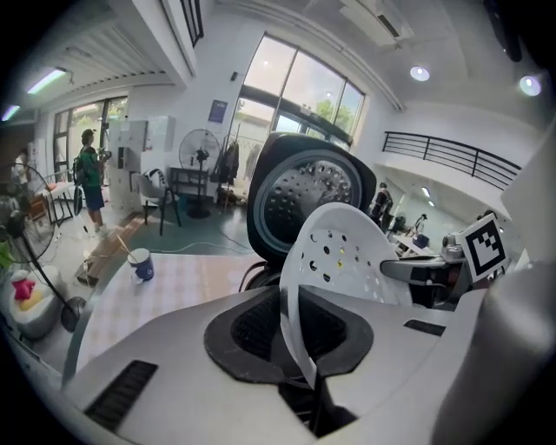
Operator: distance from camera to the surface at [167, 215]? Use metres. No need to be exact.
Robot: 1.7
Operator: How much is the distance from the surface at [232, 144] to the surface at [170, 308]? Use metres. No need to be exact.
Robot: 2.8
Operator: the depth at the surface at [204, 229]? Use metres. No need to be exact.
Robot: 1.8
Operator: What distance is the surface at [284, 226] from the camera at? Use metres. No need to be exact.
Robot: 0.3
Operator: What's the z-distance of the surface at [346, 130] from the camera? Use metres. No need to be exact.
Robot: 3.3
